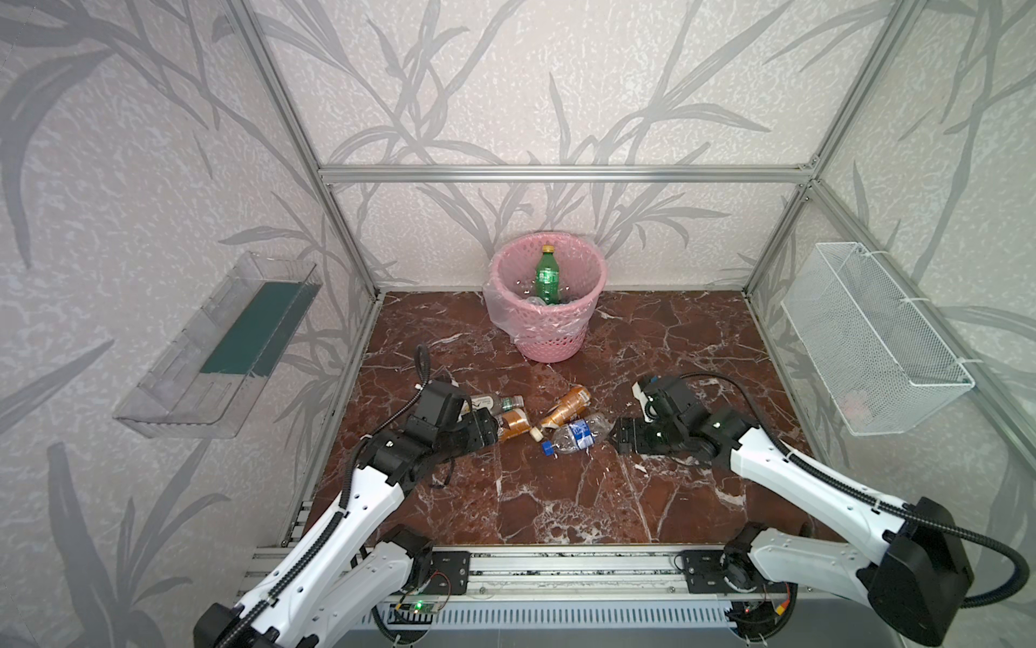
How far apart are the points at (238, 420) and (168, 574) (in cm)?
25.4
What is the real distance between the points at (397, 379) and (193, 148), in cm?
61.2
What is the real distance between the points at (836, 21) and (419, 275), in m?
1.154
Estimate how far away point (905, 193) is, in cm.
76.0
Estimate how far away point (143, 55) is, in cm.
56.7
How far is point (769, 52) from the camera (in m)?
0.804
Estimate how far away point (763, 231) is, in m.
1.130
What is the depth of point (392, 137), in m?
0.918
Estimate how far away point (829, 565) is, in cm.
51.5
